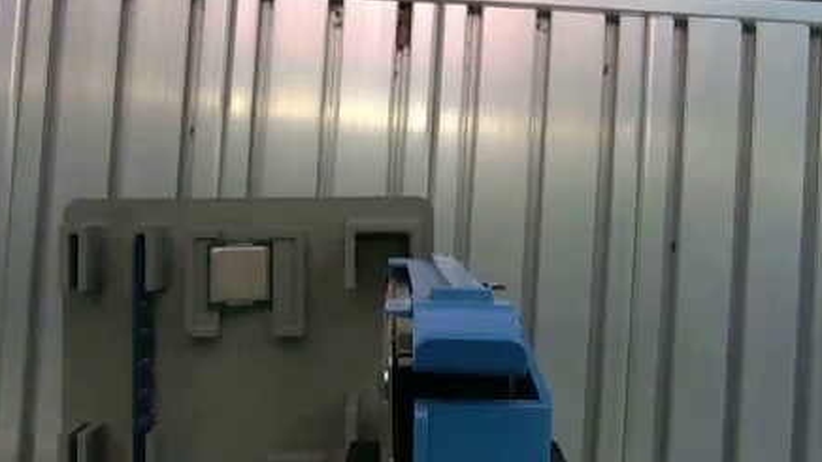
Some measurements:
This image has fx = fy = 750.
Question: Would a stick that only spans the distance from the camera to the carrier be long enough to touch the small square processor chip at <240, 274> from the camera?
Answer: No.

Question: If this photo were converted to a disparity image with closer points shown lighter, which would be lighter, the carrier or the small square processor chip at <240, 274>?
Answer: The carrier.

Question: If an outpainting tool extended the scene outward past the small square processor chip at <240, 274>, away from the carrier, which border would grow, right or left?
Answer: Left.

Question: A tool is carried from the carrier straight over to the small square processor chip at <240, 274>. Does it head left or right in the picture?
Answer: Left.

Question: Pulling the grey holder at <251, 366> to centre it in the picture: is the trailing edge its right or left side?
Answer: Left.

